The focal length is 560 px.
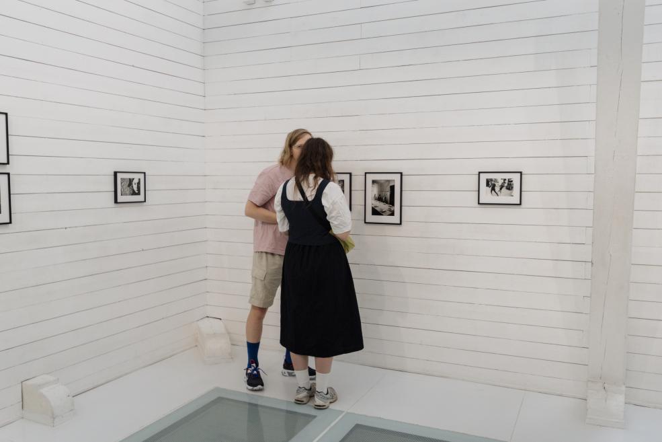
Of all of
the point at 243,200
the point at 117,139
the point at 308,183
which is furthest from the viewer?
the point at 243,200

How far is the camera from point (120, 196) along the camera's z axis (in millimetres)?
3979

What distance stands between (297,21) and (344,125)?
0.91 m

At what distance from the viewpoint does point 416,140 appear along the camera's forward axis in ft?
13.3

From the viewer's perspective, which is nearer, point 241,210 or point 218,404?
point 218,404

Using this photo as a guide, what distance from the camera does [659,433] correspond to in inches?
127

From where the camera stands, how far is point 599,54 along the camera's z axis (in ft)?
10.4

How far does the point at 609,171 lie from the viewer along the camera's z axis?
10.6 ft

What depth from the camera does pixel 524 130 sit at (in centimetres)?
374

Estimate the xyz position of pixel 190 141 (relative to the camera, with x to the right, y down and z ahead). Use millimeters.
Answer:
(-1167, -659, 4664)

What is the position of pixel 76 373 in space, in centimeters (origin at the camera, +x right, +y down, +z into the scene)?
(-168, 100, 370)

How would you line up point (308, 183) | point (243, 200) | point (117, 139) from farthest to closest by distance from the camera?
point (243, 200) → point (117, 139) → point (308, 183)

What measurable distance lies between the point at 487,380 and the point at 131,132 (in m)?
3.11

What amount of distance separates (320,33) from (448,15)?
980mm

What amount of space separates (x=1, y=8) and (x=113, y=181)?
1.24m

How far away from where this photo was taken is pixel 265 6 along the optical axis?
4.49 metres

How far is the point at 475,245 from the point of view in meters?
3.93

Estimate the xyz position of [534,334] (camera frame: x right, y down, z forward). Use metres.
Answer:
(1.38, 0.77, 3.82)

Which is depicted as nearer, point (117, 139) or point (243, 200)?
point (117, 139)

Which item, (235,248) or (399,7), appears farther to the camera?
(235,248)

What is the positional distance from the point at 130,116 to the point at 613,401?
369 cm

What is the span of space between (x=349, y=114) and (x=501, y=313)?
182cm

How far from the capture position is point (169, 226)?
14.6 feet
